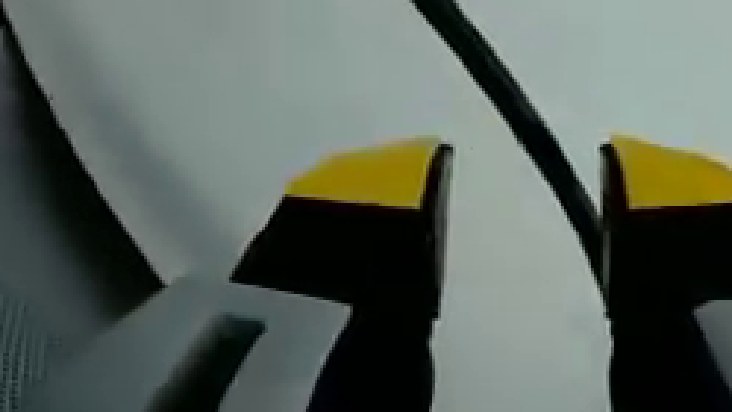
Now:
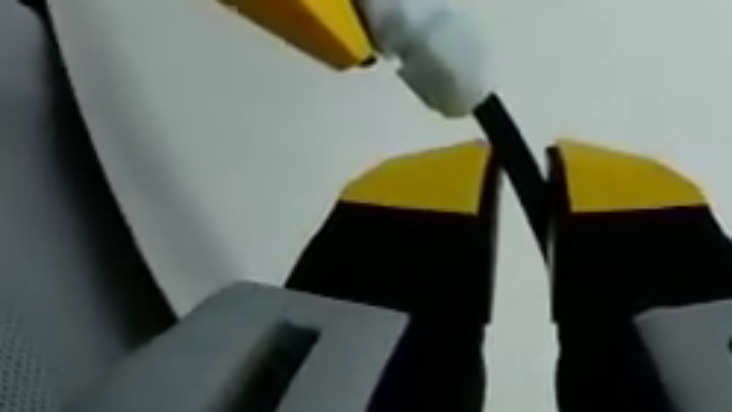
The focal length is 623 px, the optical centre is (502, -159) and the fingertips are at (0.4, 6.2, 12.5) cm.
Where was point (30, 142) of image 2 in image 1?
[2, 142]
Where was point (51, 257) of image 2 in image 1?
[39, 244]
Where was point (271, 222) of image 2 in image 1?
[251, 168]
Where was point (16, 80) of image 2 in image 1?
out of view
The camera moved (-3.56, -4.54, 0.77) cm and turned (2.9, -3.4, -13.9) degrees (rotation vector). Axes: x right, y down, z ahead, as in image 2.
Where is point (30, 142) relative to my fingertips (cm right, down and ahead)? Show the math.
In image 1: (2, 142)
Lens distortion: too large to triangulate
Estimated depth ≈ 20.6 cm
Right of the camera ≈ -22.4 cm
Down from the camera ≈ 14.3 cm
Offset = (right, down, depth) − fingertips = (-22.4, 14.3, 20.6) − (0.4, 6.2, 12.5) = (-22.8, 8.1, 8.1) cm
If I closed now, would that point be between the fingertips? no
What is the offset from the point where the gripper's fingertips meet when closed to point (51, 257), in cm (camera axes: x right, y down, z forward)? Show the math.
In image 1: (39, 244)
Lens distortion: too large to triangulate
Estimated depth ≈ 16.9 cm
Right of the camera ≈ -19.5 cm
Down from the camera ≈ 18.0 cm
Offset = (right, down, depth) − fingertips = (-19.5, 18.0, 16.9) − (0.4, 6.2, 12.5) = (-19.9, 11.8, 4.4) cm
If I closed now, would that point be between the fingertips? no
